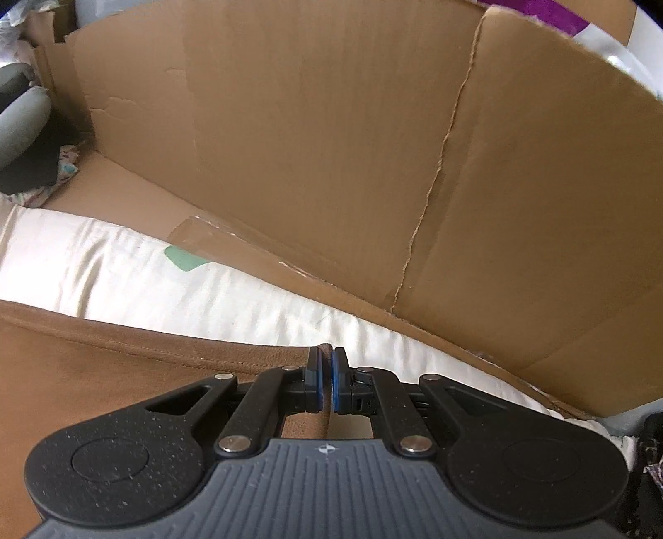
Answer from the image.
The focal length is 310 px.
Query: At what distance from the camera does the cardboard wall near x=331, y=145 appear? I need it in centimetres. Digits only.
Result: 16.2
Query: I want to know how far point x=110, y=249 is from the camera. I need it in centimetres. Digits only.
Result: 23.2
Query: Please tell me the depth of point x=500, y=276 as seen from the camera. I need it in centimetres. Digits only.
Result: 14.1
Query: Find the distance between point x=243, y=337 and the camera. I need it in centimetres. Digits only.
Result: 20.1
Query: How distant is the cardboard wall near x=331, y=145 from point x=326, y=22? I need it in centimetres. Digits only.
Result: 7.1
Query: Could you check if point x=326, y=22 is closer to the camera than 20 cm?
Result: Yes.
